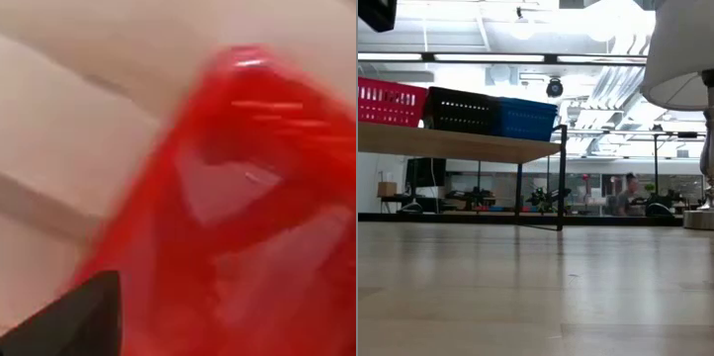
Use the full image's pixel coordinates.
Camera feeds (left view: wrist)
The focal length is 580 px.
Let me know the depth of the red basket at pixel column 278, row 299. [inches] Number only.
7.2

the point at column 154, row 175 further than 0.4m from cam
Nope.

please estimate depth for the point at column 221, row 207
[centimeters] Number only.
17.2

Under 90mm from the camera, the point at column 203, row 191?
Nope.

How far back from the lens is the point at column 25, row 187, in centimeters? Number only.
16.9

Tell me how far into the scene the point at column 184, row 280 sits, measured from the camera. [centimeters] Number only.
17.8

